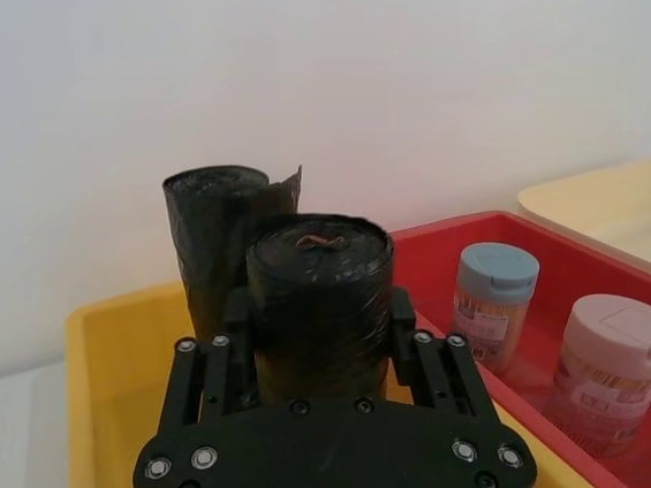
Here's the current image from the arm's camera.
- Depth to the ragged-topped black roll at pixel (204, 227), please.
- around 19.1 centimeters
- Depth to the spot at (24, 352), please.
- around 33.2 centimeters
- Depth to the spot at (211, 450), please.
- around 9.7 centimeters
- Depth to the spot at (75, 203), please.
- around 31.2 centimeters
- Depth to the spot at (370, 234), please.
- around 15.5 centimeters
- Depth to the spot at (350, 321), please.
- around 14.3 centimeters
